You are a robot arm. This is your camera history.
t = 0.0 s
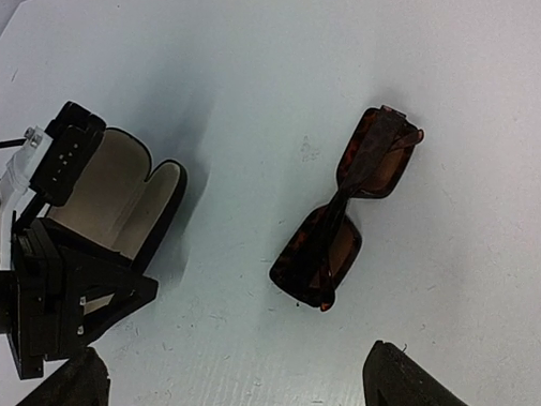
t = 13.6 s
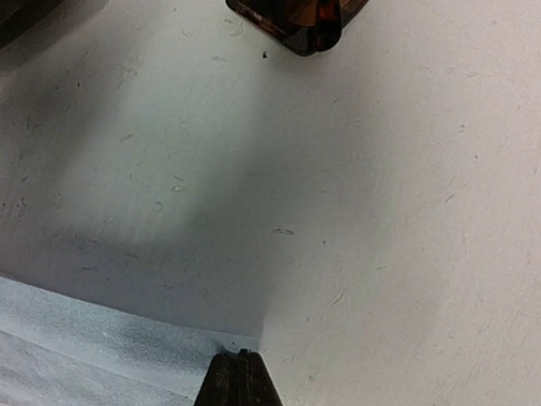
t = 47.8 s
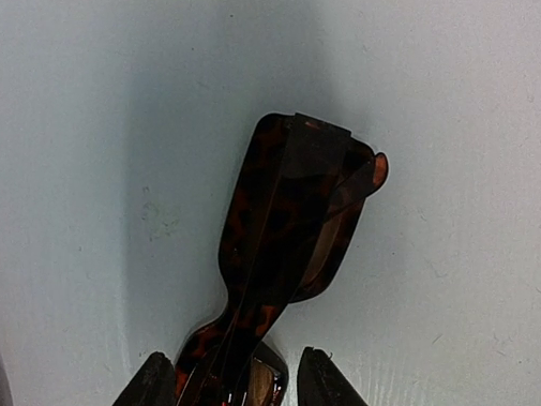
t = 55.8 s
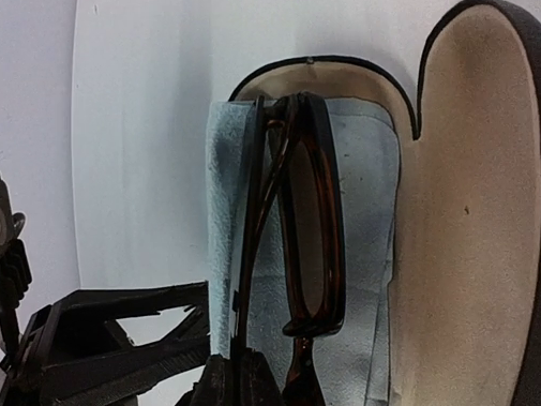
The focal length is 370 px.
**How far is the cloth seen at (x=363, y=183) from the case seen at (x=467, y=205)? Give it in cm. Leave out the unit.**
3.2

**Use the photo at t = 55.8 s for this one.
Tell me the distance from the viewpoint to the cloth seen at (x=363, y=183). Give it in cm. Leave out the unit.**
10.9

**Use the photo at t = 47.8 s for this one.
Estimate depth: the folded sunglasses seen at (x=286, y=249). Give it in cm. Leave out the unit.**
11.1

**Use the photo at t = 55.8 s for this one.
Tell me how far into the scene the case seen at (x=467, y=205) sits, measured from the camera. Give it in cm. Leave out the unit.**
9.3

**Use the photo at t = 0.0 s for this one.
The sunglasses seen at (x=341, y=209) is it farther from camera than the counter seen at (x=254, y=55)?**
No

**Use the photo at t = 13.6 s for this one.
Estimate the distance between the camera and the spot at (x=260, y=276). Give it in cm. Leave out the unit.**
13.3

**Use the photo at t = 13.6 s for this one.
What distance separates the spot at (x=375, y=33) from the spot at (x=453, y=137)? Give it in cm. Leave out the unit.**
5.3

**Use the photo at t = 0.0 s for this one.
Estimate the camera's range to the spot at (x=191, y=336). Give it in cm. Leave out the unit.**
25.8

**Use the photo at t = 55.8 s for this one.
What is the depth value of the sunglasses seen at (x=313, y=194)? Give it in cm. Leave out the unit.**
9.3

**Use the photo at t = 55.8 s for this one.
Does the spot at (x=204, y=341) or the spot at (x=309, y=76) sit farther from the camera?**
spot at (x=204, y=341)

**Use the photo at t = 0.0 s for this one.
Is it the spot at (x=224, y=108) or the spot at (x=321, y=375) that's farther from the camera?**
spot at (x=224, y=108)

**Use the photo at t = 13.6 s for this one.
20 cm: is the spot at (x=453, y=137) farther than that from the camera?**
No

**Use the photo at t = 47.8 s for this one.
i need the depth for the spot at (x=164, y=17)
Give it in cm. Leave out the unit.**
13.5

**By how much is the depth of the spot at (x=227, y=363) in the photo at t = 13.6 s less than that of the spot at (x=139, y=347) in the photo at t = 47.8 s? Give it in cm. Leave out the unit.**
5.0

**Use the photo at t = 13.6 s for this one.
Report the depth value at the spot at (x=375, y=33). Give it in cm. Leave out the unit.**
13.9

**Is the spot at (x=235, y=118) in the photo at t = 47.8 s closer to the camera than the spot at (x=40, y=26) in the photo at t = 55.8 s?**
Yes

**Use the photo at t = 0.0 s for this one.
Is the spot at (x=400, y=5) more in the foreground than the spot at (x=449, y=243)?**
No

